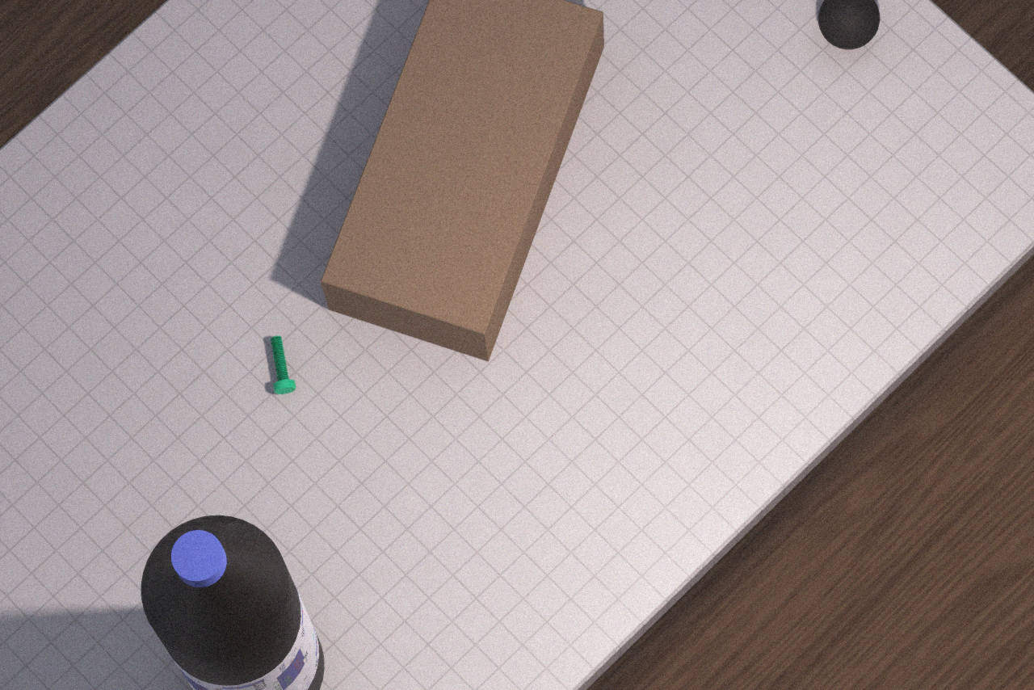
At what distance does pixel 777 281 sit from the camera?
2.216 meters

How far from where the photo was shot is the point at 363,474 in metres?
2.186

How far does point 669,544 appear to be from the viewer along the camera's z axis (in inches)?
85.18

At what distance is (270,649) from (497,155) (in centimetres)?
41.3

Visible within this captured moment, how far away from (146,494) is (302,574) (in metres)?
0.121

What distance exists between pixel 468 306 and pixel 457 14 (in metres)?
0.210

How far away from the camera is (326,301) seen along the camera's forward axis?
7.230 ft

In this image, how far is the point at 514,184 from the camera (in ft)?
7.143

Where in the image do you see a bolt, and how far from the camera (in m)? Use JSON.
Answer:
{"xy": [281, 368], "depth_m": 2.199}

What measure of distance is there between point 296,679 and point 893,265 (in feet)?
1.655

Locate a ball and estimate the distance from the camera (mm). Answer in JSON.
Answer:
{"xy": [848, 22], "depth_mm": 2228}

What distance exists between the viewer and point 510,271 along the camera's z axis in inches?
85.50

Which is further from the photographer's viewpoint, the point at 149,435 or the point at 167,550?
the point at 149,435

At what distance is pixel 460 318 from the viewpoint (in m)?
2.150

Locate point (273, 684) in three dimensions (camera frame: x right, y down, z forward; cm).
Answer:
(-15.2, 21.2, 202.1)

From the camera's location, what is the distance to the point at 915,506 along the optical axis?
2942 mm

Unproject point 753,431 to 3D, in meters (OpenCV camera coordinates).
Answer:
(0.159, 0.058, 2.185)

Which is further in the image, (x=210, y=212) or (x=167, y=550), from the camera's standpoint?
(x=210, y=212)
